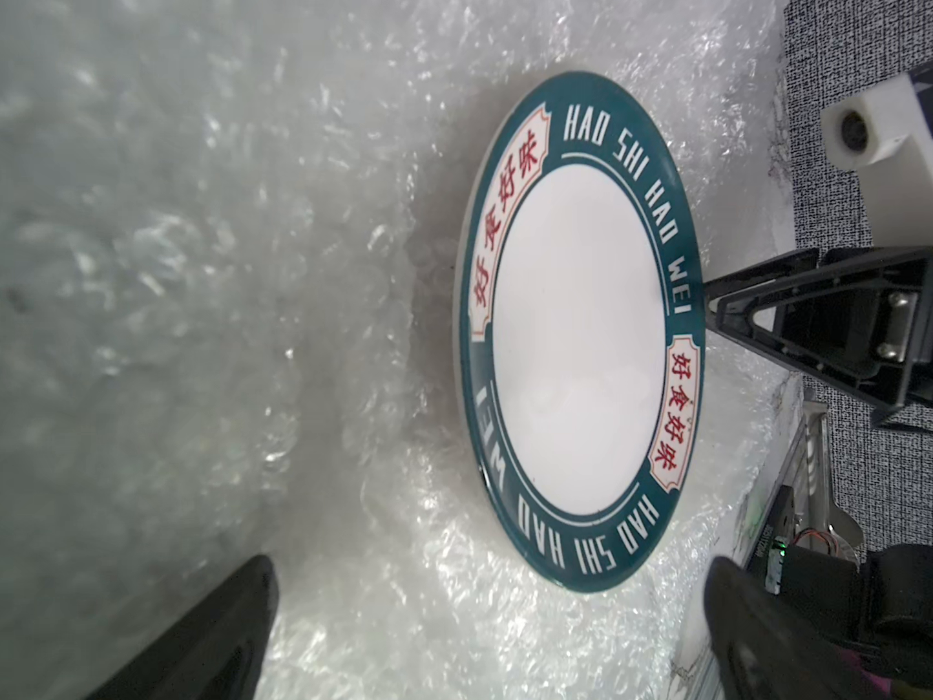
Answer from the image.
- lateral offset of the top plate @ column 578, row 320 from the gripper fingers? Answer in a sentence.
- The TCP must translate sideways to align with the top plate, by 4.1 cm to the right.
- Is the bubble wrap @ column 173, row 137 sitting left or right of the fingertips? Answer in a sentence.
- The lateral correction needed for the bubble wrap is to the left.
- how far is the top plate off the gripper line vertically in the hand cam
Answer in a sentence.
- From the hand camera's perspective, the top plate is offset from the gripper centerline by 1.1 cm up.
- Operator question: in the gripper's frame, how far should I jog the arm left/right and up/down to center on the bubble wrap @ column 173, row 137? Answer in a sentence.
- The gripper should go 5.9 cm to the left and 8.1 cm up.
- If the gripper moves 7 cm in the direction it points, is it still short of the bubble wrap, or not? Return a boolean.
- false
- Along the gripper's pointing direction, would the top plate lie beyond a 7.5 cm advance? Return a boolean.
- true
